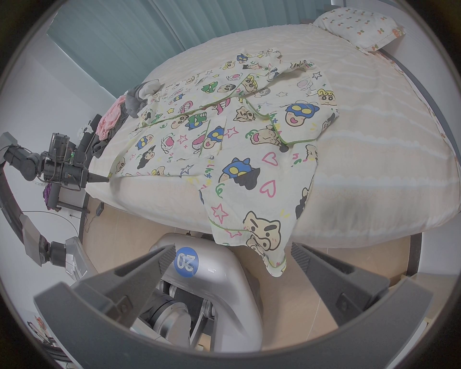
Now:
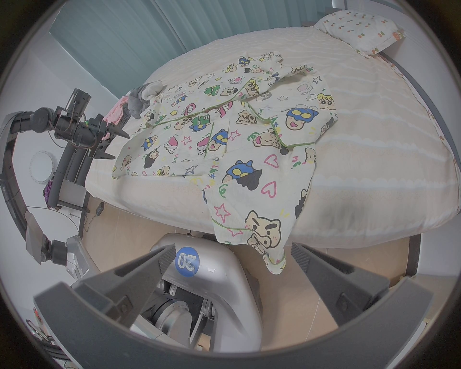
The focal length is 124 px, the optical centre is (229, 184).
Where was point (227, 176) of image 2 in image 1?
[223, 175]
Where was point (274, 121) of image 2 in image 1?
[273, 118]
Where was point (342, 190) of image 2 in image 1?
[344, 189]
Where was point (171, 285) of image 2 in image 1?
[170, 285]
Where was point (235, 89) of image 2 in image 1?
[233, 86]
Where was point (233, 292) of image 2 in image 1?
[233, 293]
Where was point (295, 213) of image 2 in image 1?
[295, 213]
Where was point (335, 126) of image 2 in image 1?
[336, 122]
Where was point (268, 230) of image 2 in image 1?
[267, 232]
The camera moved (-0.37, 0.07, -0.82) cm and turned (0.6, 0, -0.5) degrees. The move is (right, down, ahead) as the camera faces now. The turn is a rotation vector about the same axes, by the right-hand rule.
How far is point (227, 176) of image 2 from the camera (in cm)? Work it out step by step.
Match in image 1: (223, 175)
Lens distortion: small
Without the rotation = (223, 175) rotated by (-0.6, 0, 0.5) degrees = (223, 176)
Disparity in x = 223 − 227 = -4 px, too small to triangulate
Depth by eye ≈ 18.7 cm
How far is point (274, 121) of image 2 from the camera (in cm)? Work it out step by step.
Match in image 1: (273, 118)
Lens distortion: too large to triangulate
Depth by eye ≈ 18.3 cm
